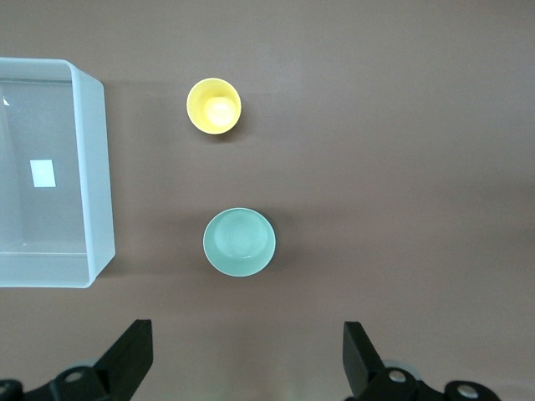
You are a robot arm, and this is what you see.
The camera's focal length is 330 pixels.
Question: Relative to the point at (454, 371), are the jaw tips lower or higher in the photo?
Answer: Higher

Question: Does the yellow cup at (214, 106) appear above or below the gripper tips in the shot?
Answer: Above

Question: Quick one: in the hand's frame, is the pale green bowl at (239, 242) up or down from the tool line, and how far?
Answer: Down 0.042 meters

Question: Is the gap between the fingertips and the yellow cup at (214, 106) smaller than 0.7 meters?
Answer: Yes

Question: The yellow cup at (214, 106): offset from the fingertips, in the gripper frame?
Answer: Left 0.081 meters, up 0.189 meters and forward 0.382 meters

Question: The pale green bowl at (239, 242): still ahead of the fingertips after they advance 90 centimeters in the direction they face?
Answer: No

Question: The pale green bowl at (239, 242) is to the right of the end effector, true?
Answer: No

